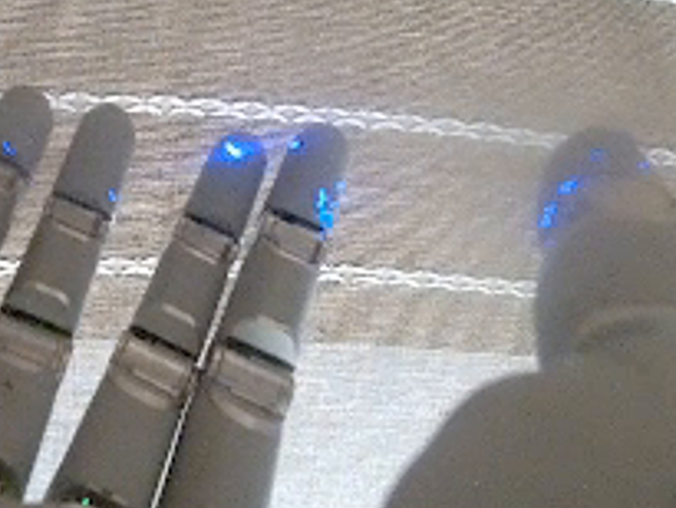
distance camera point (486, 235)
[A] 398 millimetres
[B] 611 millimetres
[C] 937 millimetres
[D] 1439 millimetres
[B] 611 millimetres
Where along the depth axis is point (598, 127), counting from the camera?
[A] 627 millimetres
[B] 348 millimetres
[A] 627 millimetres
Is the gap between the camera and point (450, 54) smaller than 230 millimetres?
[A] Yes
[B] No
[B] No
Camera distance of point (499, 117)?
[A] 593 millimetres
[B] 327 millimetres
[A] 593 millimetres
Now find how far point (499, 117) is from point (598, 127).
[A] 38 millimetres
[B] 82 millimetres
[B] 82 millimetres
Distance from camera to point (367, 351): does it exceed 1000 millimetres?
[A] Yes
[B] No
[B] No
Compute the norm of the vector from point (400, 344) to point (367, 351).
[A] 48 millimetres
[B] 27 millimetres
[B] 27 millimetres
